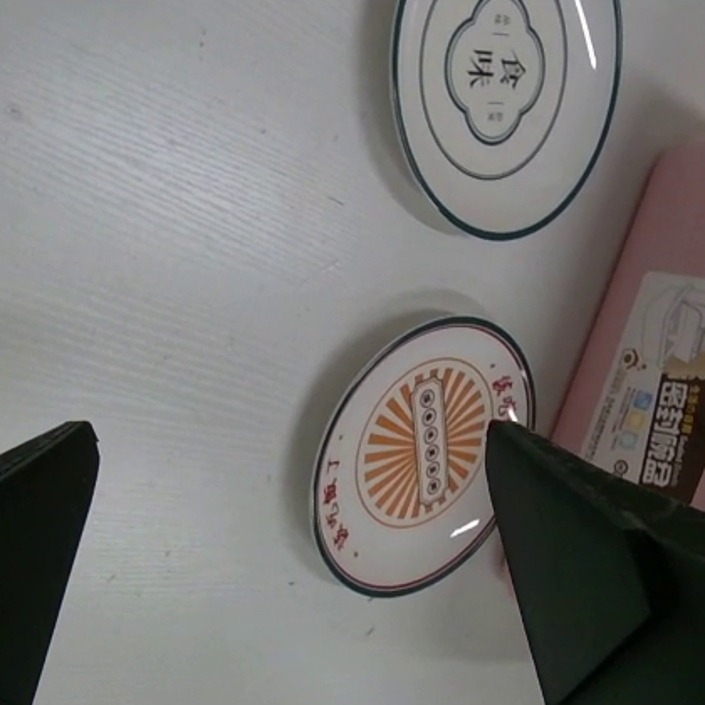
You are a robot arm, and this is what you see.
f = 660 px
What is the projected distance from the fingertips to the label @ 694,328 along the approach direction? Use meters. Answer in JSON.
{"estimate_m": 0.191}
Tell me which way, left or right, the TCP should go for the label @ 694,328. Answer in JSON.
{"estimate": "right"}
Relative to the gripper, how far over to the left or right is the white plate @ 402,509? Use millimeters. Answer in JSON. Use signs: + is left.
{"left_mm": -62}
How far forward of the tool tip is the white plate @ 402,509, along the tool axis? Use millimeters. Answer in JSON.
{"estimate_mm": 105}
